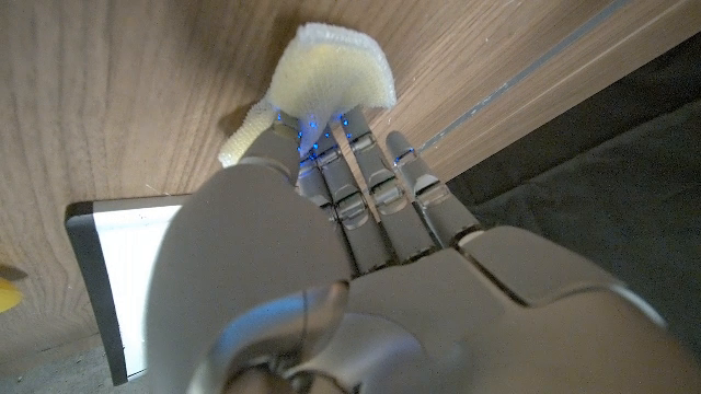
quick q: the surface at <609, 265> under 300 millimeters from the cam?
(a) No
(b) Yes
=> (a)
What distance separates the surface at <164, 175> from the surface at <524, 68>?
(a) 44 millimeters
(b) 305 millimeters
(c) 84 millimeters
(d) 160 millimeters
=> (b)
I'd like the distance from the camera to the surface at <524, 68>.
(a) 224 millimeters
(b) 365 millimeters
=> (a)
